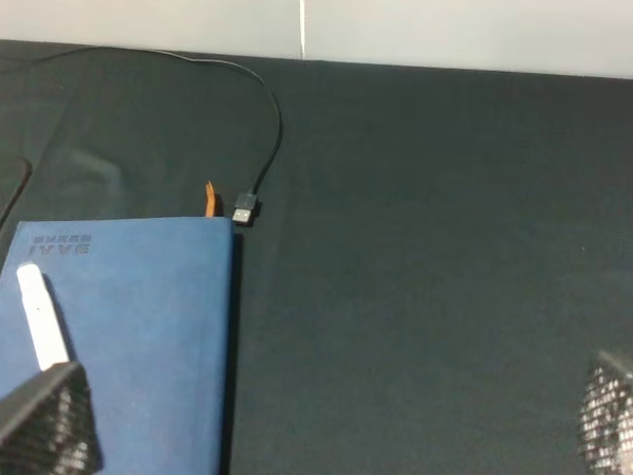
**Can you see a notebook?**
yes

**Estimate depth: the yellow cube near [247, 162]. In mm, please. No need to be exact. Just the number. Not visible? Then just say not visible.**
not visible

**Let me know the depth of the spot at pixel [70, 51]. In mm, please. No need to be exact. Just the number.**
641

